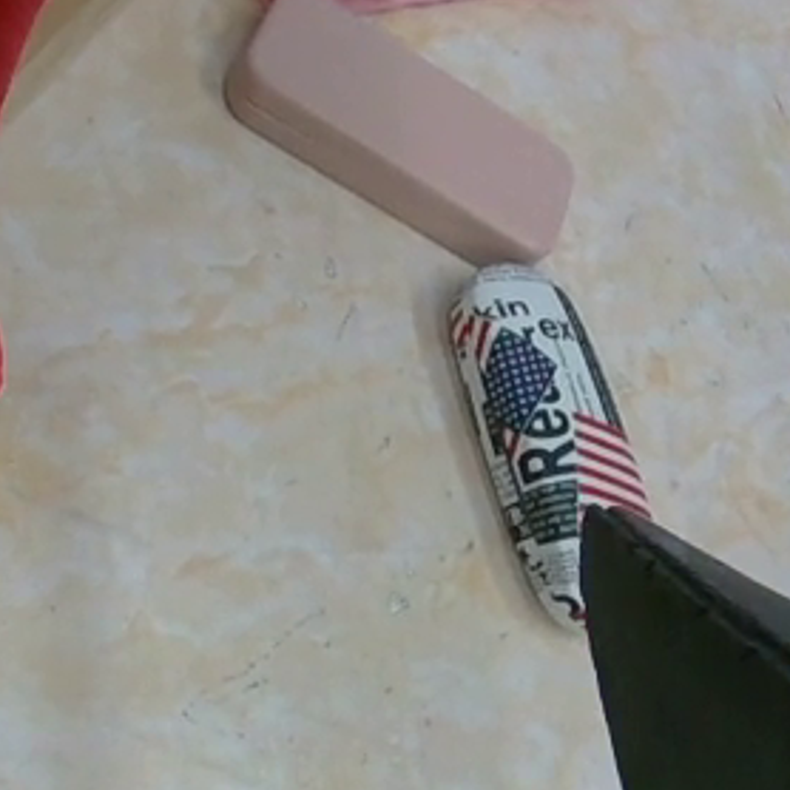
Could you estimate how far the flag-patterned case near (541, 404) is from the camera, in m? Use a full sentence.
Along the camera's viewing axis, the flag-patterned case near (541, 404) is 0.45 metres out.
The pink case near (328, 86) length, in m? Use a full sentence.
The true length of the pink case near (328, 86), not its pixel size, is 0.16 metres.
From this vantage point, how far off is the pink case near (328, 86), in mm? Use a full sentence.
The distance from the camera to the pink case near (328, 86) is 483 millimetres.
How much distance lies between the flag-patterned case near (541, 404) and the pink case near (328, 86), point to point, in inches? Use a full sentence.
The estimated distance from the pink case near (328, 86) to the flag-patterned case near (541, 404) is 7 inches.
